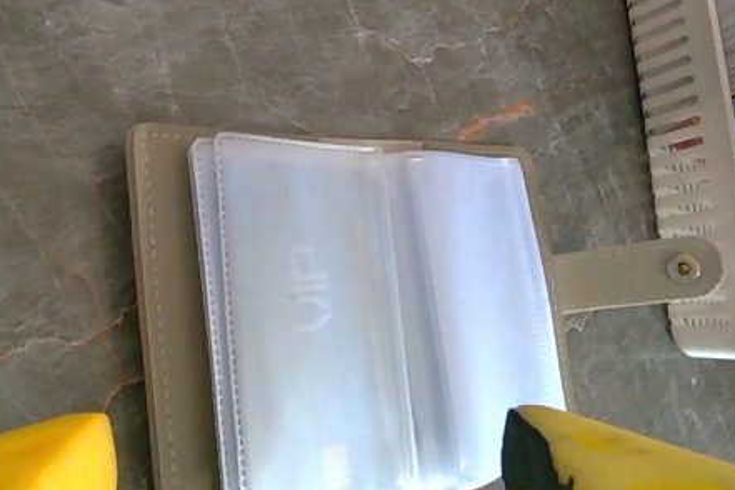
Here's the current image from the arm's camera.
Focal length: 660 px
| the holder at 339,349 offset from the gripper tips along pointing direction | 6 centimetres |
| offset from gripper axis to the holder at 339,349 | right 1 centimetre / down 3 centimetres |
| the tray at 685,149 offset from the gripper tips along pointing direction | 20 centimetres |
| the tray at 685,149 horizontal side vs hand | right |
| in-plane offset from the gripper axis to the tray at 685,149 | right 17 centimetres, down 3 centimetres |
